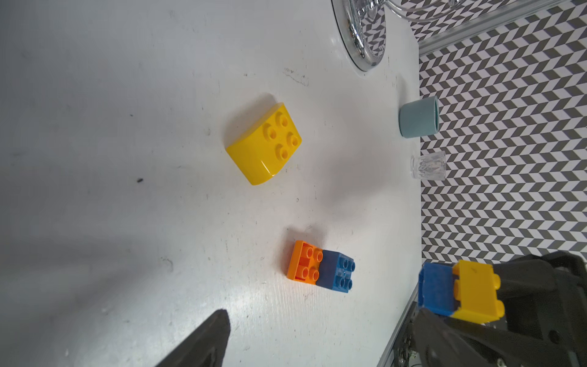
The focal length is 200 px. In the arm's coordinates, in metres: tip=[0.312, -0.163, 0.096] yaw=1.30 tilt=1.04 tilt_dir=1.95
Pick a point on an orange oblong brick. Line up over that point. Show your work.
Orange oblong brick: at (306, 256)
Where the gripper would land: (219, 279)
Gap right in the picture: about 0.072 m
Gap up in the picture: about 0.006 m
Picture right, in the arm's axes = (cos(yaw), sin(yaw)) = (cos(1.30), sin(1.30)) = (0.267, 0.964)
Picture up, in the arm's axes = (-sin(yaw), cos(yaw)) = (-0.964, 0.267)
Move = gap right * picture right + gap up * picture up = 0.072 * (0.267, 0.964) + 0.006 * (-0.964, 0.267) = (0.013, 0.071) m
New position = tip + move = (0.312, -0.163) + (0.013, 0.071) = (0.325, -0.092) m
Length of the move = sqrt(0.013^2 + 0.071^2) = 0.072 m
Lined up before the move (within 0.02 m)? 0.072 >= 0.02, so no
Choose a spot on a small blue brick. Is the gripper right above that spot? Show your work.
Small blue brick: at (337, 265)
Where the gripper would land: (219, 279)
Gap right in the picture: about 0.097 m
Gap up in the picture: about -0.004 m
Picture right, in the arm's axes = (cos(yaw), sin(yaw)) = (cos(1.30), sin(1.30)) = (0.267, 0.964)
Picture up, in the arm's axes = (-sin(yaw), cos(yaw)) = (-0.964, 0.267)
Move = gap right * picture right + gap up * picture up = 0.097 * (0.267, 0.964) + (-0.004) * (-0.964, 0.267) = (0.030, 0.092) m
New position = tip + move = (0.312, -0.163) + (0.030, 0.092) = (0.342, -0.071) m
Length of the move = sqrt(0.030^2 + 0.092^2) = 0.097 m
Lined up (within 0.02 m)? 0.097 >= 0.02, so no
